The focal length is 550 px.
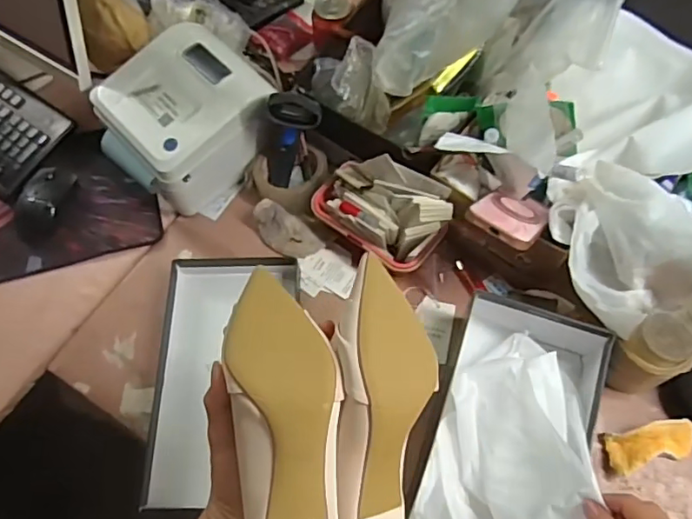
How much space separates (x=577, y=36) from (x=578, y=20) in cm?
1.6

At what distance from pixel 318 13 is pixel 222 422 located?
623 mm

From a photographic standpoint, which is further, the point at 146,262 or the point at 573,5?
the point at 146,262

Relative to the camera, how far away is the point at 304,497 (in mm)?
341

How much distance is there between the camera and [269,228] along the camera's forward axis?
746 millimetres

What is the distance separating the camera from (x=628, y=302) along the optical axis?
0.598 m

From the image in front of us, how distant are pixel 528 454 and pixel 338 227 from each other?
34.4 centimetres

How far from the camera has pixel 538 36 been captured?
0.665 metres

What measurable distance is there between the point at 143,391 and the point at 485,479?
41.4 cm

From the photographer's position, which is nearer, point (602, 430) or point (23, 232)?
point (602, 430)

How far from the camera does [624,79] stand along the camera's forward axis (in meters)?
0.695

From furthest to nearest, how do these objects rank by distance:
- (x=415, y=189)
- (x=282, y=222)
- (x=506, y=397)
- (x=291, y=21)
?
(x=291, y=21)
(x=282, y=222)
(x=415, y=189)
(x=506, y=397)

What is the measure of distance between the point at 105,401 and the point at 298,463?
0.414 metres

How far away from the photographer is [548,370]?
1.902ft

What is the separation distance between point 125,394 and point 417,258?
392mm

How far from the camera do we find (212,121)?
69.4 centimetres

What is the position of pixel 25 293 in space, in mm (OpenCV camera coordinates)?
(-426, 47, 728)

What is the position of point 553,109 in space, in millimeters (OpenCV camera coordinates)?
(230, -163, 637)

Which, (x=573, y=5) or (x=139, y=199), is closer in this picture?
(x=573, y=5)

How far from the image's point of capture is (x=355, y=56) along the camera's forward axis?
681 millimetres

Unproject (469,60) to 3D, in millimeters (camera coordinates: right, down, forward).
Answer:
(156, -248, 729)

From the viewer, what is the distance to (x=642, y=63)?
0.681 m

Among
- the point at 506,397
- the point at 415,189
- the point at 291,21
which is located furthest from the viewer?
the point at 291,21
